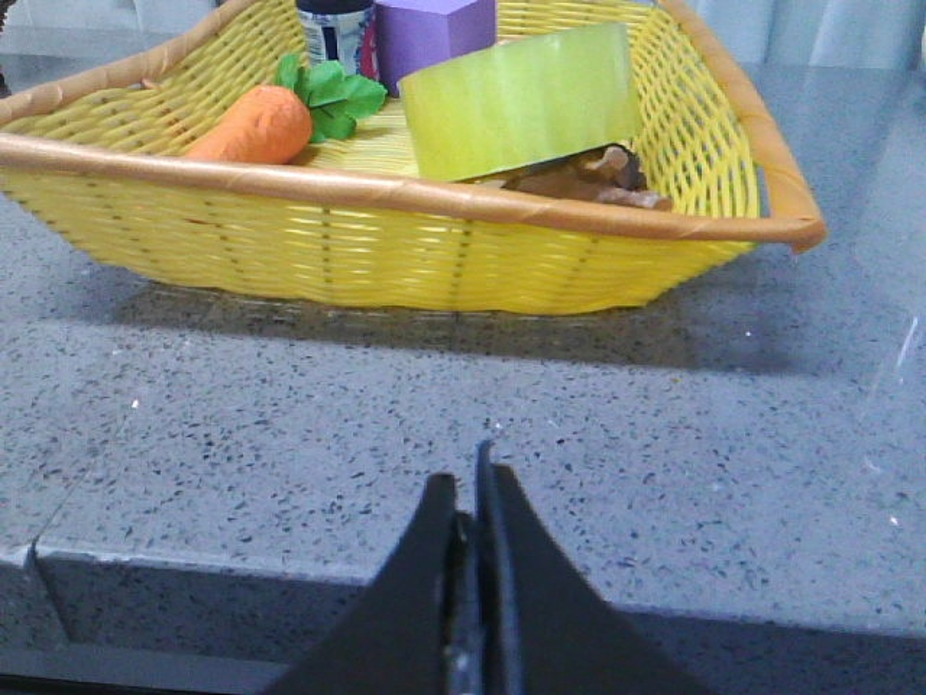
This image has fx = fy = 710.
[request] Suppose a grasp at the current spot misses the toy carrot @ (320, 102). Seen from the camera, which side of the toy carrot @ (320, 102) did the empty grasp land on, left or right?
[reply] right
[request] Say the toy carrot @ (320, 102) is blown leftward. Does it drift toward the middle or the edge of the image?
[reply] the edge
